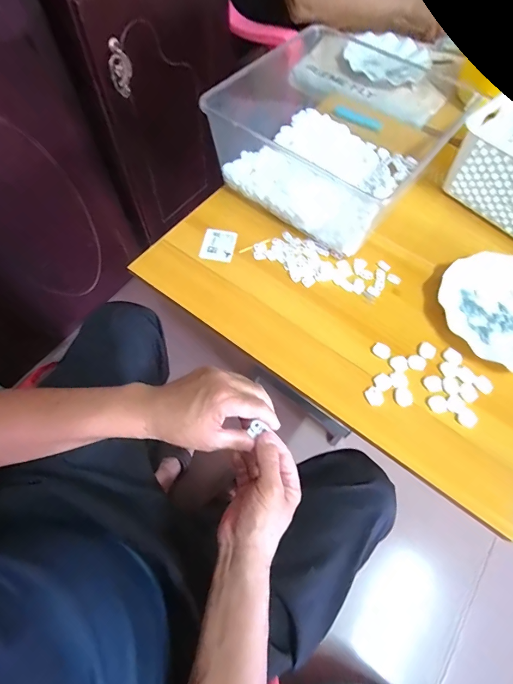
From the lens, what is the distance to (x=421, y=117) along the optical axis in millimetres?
729

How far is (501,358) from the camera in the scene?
0.475 m

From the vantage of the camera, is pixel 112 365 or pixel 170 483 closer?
pixel 112 365

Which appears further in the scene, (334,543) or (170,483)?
(170,483)

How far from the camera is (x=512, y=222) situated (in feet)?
1.846

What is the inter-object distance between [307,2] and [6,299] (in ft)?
3.313

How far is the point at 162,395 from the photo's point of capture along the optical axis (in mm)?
368

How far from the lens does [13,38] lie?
1.710ft

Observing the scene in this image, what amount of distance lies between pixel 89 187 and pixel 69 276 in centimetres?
26.2

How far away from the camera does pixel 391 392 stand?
0.455m

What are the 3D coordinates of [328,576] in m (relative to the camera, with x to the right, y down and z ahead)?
(0.083, 0.271, 0.408)

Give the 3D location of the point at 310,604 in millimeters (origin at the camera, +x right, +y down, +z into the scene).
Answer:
(60, 294, 397)

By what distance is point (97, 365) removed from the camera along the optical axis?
530mm

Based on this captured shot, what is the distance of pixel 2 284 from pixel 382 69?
1.030 m

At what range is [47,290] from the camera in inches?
38.01

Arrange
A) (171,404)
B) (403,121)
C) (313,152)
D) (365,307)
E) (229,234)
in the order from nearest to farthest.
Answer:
(171,404) < (365,307) < (229,234) < (313,152) < (403,121)

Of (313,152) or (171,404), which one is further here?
(313,152)

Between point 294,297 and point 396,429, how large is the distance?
0.742ft

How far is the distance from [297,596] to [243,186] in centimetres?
56.7

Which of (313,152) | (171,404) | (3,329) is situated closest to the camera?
(171,404)

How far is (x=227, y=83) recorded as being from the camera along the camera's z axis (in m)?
0.515

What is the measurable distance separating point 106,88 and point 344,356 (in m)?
0.671

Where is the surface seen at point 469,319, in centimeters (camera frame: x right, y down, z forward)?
(30.4, -3.1, 50.5)
